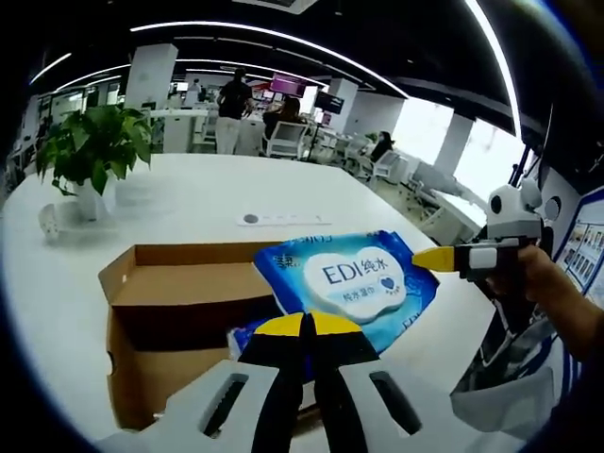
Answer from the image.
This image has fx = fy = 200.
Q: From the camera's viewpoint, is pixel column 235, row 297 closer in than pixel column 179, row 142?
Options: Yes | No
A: Yes
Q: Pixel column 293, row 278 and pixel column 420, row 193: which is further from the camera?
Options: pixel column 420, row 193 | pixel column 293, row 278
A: pixel column 420, row 193
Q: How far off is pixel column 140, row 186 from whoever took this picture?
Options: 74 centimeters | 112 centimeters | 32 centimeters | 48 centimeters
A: 48 centimeters
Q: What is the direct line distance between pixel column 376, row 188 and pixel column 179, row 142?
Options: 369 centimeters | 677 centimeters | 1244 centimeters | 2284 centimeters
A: 369 centimeters
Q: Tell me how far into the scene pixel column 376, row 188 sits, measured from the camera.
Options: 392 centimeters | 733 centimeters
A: 392 centimeters
